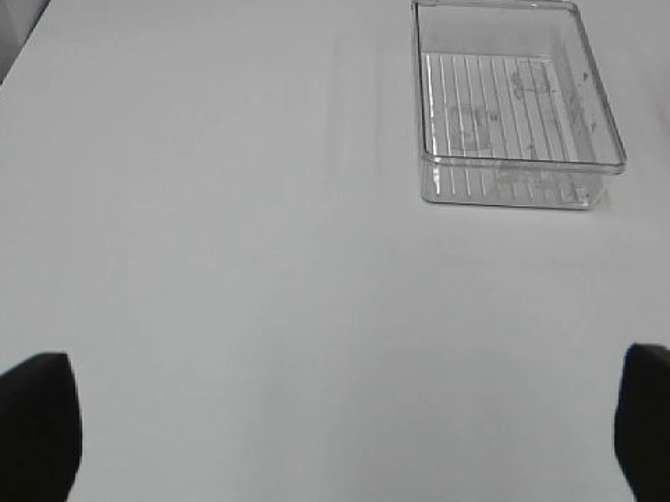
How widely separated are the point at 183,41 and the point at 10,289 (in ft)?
0.863

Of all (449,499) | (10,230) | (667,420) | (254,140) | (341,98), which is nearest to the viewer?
(667,420)

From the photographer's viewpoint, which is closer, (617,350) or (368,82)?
(617,350)

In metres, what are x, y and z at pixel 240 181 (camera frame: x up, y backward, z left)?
(0.049, -0.482, 0.067)

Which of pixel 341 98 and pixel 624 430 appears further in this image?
pixel 341 98

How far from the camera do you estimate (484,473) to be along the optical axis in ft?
1.188

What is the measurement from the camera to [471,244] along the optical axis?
17.96 inches

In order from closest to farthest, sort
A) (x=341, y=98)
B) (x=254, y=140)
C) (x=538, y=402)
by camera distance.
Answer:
(x=538, y=402)
(x=254, y=140)
(x=341, y=98)

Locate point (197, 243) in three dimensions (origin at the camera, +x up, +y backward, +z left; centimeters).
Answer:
(0.5, -44.7, 8.9)

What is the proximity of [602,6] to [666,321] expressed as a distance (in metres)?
0.347

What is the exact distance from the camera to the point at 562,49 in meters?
0.553

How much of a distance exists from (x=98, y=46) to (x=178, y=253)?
23.3cm

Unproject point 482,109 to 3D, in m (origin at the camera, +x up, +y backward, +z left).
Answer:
(0.113, -0.541, -0.118)

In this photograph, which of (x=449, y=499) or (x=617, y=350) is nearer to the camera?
(x=449, y=499)

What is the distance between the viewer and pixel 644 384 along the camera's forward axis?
11.2cm

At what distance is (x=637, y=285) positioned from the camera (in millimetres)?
441

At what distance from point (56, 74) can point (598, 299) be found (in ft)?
1.428

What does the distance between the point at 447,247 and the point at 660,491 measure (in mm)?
349

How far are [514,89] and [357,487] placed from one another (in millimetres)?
350

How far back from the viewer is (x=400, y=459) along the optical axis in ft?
1.198

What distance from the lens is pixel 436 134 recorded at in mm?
522

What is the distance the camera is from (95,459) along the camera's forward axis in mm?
360

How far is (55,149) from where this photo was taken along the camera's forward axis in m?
0.494
